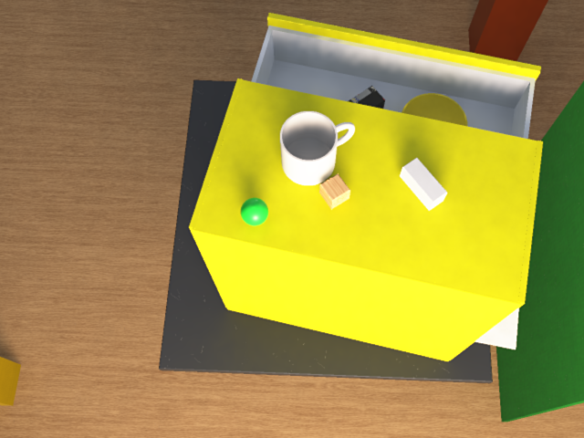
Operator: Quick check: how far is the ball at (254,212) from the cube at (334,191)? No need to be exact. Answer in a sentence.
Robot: The distance of the ball at (254,212) from the cube at (334,191) is about 13 centimeters.
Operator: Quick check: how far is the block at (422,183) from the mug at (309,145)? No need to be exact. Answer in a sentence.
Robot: The distance of the block at (422,183) from the mug at (309,145) is about 19 centimeters.
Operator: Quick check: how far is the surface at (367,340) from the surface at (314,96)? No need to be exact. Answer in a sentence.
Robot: The distance of the surface at (367,340) from the surface at (314,96) is about 60 centimeters.
